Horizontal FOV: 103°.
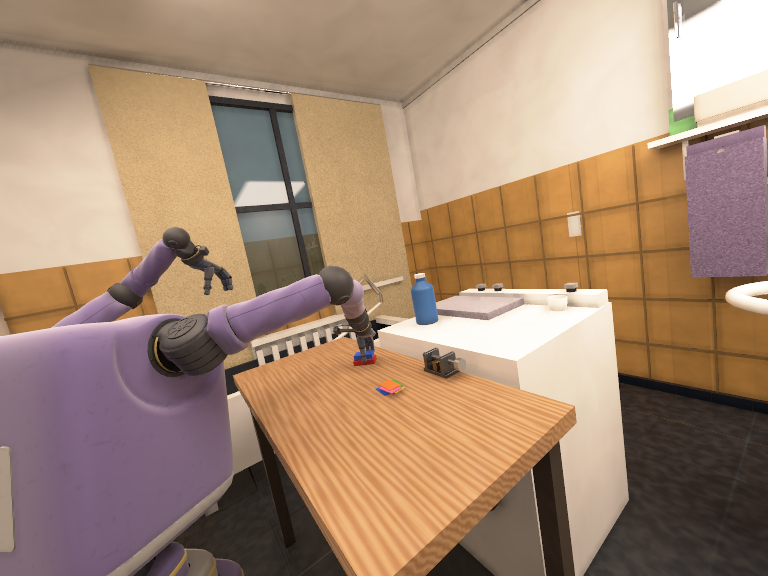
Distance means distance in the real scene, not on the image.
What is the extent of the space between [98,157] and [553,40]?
9.957ft

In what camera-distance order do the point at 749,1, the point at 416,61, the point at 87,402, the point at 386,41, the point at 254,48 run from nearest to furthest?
the point at 87,402
the point at 749,1
the point at 254,48
the point at 386,41
the point at 416,61

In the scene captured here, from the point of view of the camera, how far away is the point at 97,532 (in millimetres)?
465

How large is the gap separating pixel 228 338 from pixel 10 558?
0.423 m

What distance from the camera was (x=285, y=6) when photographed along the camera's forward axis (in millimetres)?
1780

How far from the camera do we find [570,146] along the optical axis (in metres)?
2.069

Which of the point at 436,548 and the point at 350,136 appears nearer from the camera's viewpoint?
the point at 436,548

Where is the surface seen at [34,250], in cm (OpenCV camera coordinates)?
(-201.5, -21.6, 174.6)

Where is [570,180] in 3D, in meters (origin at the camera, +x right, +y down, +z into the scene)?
(1.302, -0.751, 2.114)

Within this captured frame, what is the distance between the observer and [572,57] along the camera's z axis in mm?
1951

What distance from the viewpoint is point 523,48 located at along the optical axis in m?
2.172

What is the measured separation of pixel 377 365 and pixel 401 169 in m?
2.660

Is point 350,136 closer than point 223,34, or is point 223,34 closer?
point 223,34

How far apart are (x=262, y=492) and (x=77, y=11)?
9.005ft

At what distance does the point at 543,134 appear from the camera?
2.190 metres

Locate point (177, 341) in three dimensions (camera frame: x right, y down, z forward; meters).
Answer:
(-0.394, 0.102, 0.578)

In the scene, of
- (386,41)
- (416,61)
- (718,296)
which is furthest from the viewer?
(416,61)

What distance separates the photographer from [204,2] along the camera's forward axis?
1.660m

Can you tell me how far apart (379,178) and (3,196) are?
8.253 ft

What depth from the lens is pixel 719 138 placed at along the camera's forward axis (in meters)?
1.402

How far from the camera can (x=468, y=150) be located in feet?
8.924

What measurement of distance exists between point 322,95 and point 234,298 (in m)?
1.960

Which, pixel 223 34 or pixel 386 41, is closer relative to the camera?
pixel 223 34
